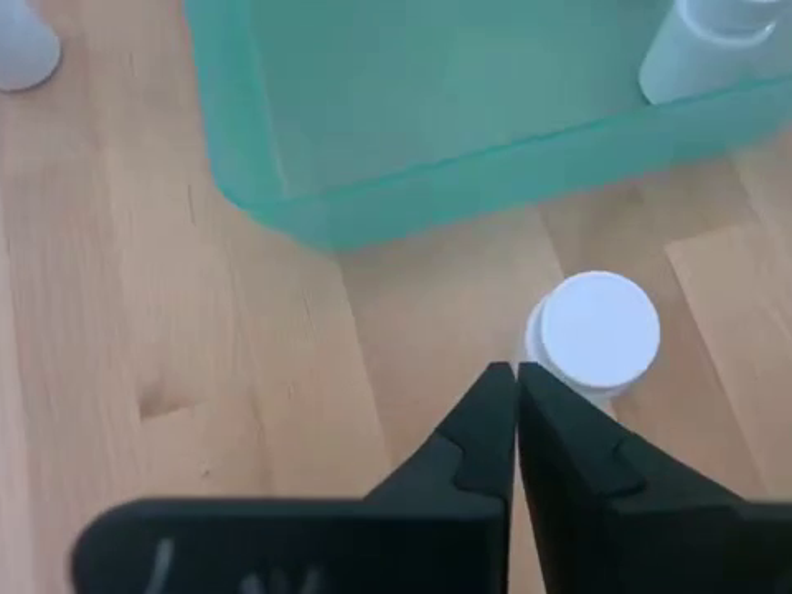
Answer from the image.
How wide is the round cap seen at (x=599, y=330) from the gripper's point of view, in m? 0.03 m.
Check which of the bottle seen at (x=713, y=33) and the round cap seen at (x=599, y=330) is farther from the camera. The bottle.
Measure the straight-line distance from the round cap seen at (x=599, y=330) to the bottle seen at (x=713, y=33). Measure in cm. 13 cm.
